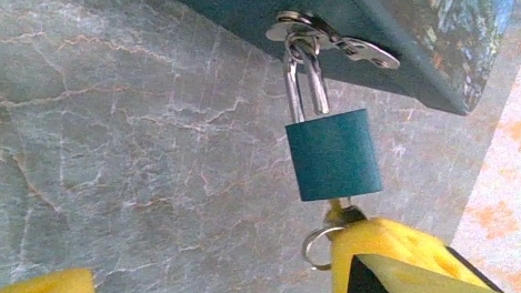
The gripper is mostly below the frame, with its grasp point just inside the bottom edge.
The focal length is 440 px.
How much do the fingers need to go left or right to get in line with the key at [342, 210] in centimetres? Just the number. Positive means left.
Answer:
-3.7
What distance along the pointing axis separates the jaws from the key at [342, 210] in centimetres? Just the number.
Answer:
3.7
